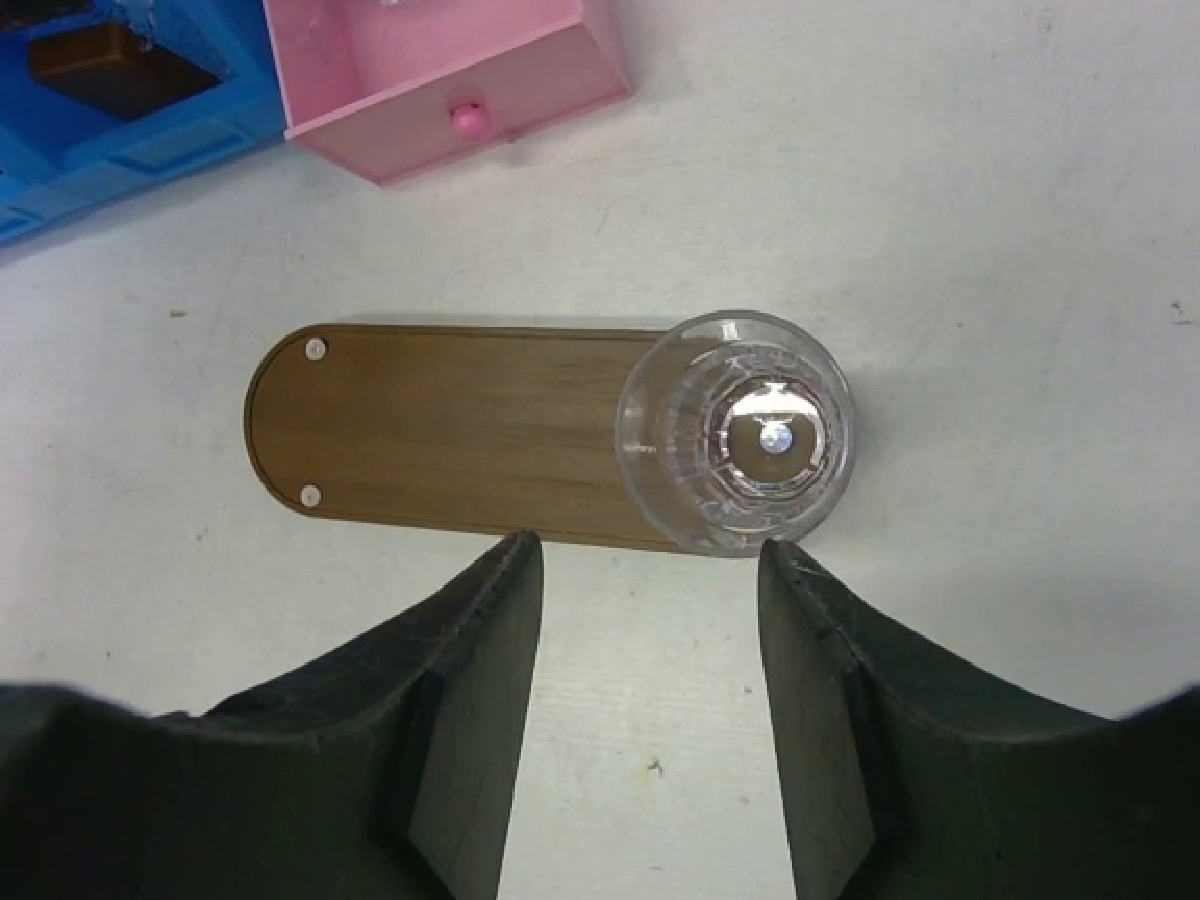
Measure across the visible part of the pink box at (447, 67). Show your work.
True size ~ 16.1 cm
Opposite edges: (278, 67), (623, 67)
Size in pixels = 623 - 278 = 345 px
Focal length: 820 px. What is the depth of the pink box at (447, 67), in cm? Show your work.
Depth = focal length * true size / size in pixels = 820 * 16.1 / 345 = 38.3 cm
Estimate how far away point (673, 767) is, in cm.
39.9
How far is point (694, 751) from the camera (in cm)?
39.6
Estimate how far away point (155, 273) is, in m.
0.482
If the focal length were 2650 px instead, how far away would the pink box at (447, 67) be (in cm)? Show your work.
Depth = focal length * true size / size in pixels = 2650 * 16.1 / 345 = 123.7 cm
